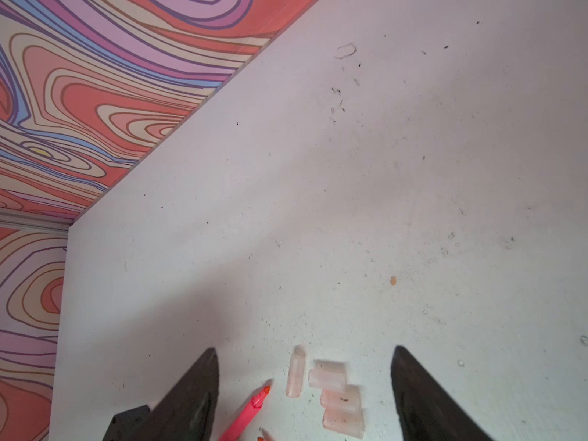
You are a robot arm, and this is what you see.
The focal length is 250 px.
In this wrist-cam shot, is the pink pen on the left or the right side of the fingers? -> Left
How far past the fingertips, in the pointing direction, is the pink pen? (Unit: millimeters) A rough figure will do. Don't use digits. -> Ninety-nine millimetres
